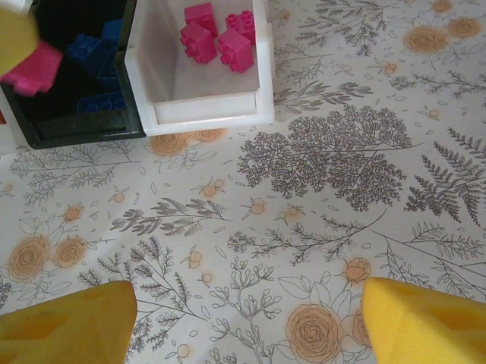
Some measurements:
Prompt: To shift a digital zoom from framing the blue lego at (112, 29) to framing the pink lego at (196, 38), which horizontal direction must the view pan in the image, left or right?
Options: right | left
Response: right

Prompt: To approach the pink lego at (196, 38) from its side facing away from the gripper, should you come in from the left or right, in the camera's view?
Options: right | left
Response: left

